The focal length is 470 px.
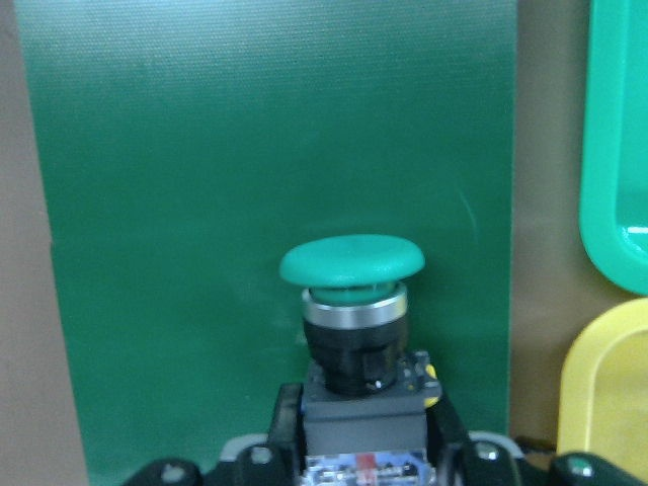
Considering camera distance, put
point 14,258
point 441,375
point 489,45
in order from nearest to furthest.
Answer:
point 489,45, point 441,375, point 14,258

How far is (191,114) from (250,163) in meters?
0.023

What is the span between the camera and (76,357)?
0.514 feet

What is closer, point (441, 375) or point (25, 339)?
point (441, 375)

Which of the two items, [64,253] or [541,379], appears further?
[541,379]

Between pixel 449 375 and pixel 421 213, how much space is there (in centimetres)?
5.6

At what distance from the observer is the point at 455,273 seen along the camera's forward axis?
150 millimetres

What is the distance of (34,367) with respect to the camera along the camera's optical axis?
24.0 cm

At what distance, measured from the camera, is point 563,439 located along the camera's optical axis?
8.38 inches

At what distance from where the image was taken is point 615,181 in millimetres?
189

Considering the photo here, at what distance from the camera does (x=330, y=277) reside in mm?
127

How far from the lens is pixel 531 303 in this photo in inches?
8.95

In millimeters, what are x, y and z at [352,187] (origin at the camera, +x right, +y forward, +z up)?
(7, 145, 16)

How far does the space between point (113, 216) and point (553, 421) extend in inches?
8.96

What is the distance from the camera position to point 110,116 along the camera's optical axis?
0.465ft

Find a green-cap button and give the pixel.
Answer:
[352, 305]

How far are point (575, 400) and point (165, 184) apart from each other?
0.636ft

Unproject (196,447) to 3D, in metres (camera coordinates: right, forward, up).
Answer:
(-0.046, 0.163, -0.072)
